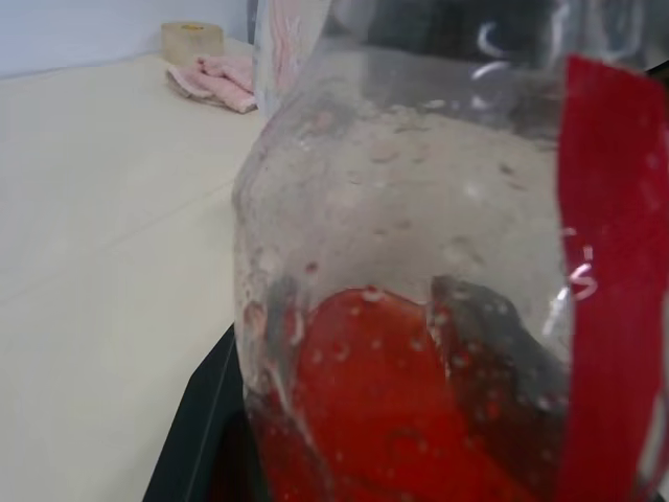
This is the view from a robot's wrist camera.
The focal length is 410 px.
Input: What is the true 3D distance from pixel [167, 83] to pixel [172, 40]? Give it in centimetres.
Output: 10.1 centimeters
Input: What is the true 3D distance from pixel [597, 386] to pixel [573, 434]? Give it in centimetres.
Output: 2.1 centimeters
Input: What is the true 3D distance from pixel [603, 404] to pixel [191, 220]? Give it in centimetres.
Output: 31.7 centimeters
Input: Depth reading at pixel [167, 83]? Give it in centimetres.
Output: 58.4 centimeters
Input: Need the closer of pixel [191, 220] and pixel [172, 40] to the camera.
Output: pixel [191, 220]
